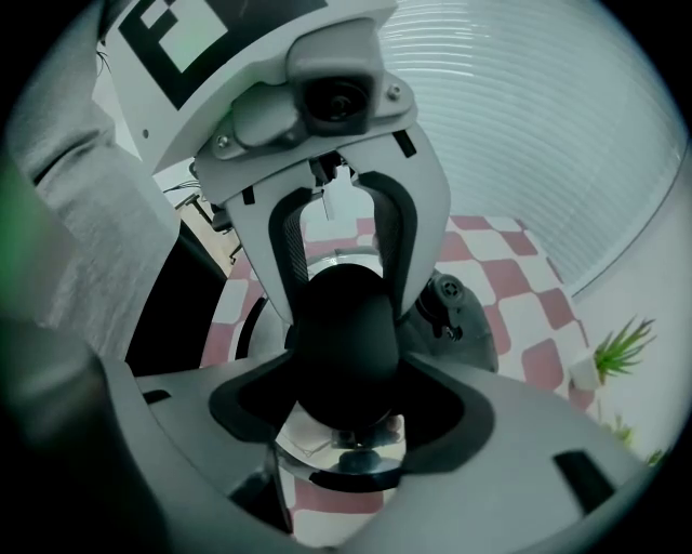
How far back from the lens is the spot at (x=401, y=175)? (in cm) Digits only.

6.5

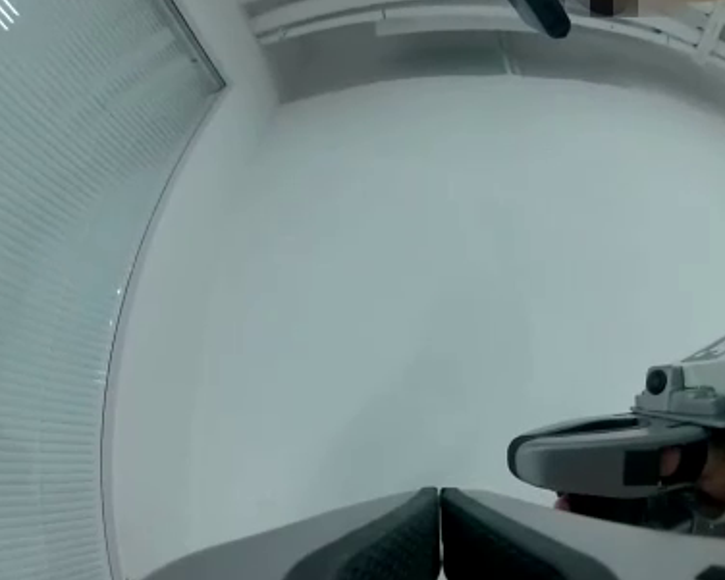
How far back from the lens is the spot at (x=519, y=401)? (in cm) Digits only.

56.3

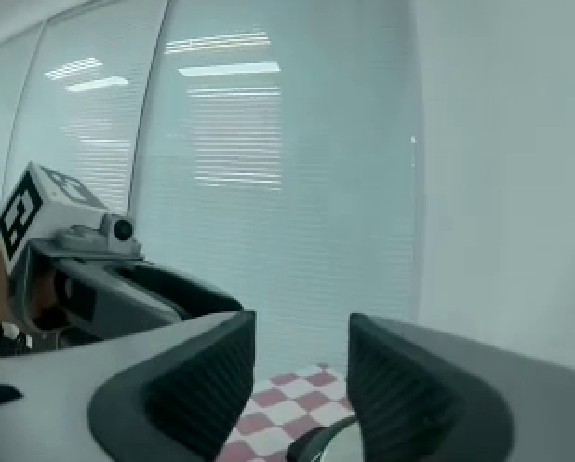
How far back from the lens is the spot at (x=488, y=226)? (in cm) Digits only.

76.1

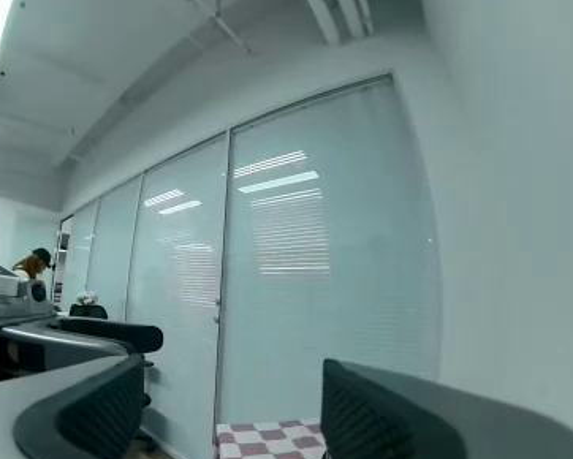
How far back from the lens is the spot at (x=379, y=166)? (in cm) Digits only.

110.7

